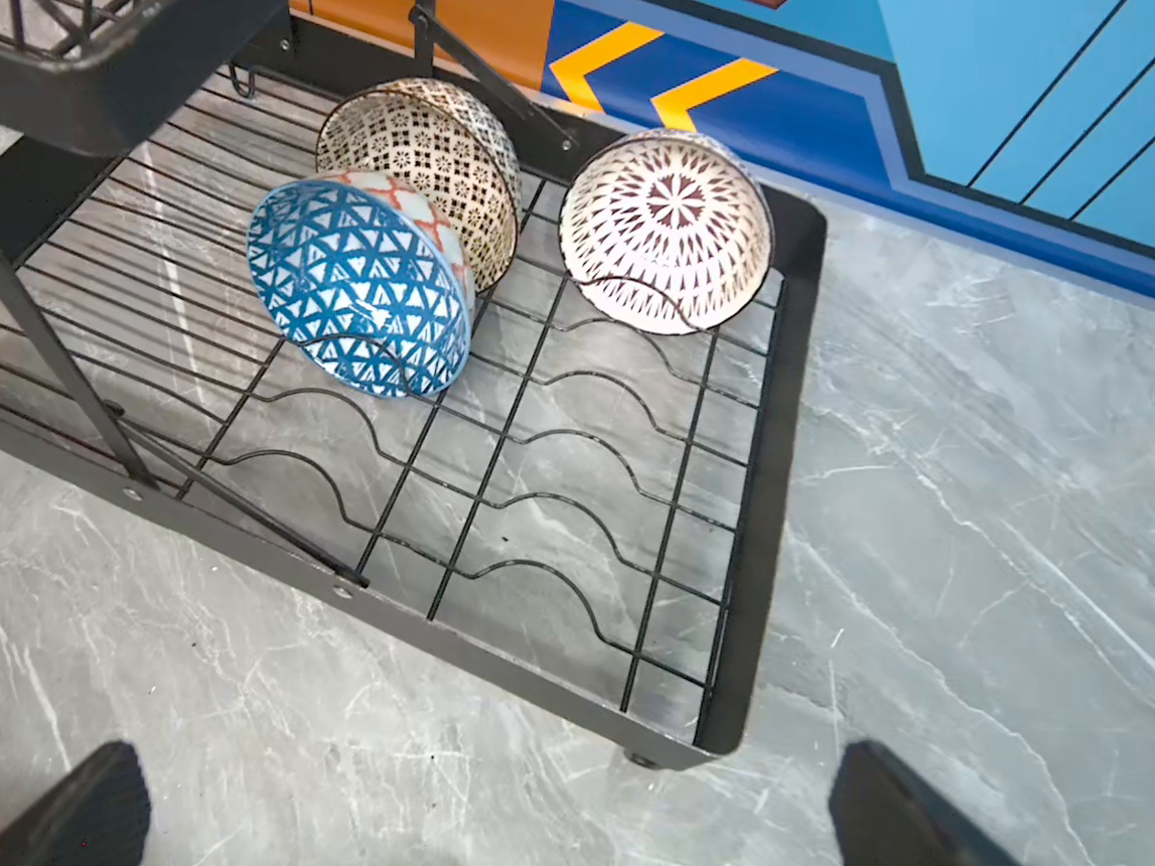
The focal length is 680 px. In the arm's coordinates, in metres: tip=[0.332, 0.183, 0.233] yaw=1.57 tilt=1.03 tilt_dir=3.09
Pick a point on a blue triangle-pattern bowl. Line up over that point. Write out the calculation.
Blue triangle-pattern bowl: pixel (356, 285)
Going straight down, the gripper lands at: (460, 833)
Offset right in the picture ~ -0.059 m
Offset up in the picture ~ 0.199 m
Picture right, in the arm's axes = (cos(yaw), sin(yaw)) = (cos(1.57), sin(1.57)) = (0.001, 1.000)
Picture up, in the arm's axes = (-sin(yaw), cos(yaw)) = (-1.000, 0.001)
Move = offset right * picture right + offset up * picture up = -0.059 * (0.001, 1.000) + 0.199 * (-1.000, 0.001) = (-0.199, -0.059) m
Goal = tip + move = (0.332, 0.183) + (-0.199, -0.059) = (0.133, 0.124) m
Length of the move = sqrt((-0.199)**2 + (-0.059)**2) = 0.208 m
Lined up before moving (within 0.02 m)? 0.208 >= 0.02, so no
